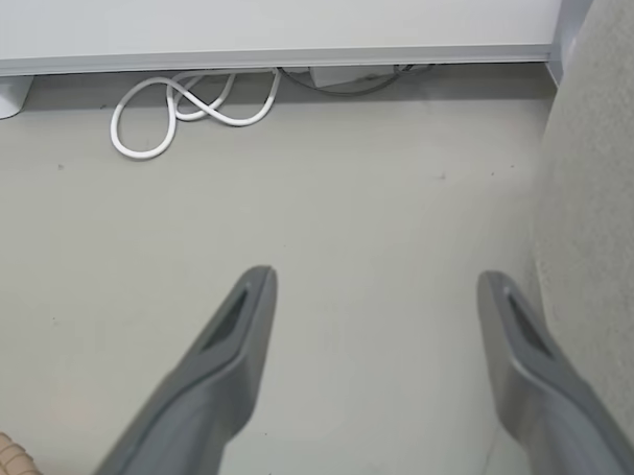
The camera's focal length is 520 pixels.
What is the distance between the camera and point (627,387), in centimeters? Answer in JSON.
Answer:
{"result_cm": 16.2}
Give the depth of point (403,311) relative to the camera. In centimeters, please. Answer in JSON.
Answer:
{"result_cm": 42.5}
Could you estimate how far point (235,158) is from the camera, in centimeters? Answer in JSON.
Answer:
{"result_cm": 59.3}
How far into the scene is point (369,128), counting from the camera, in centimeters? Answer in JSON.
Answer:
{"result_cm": 60.2}
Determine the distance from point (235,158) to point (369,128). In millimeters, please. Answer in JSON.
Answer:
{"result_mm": 156}
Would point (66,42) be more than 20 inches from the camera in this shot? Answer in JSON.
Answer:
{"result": true}
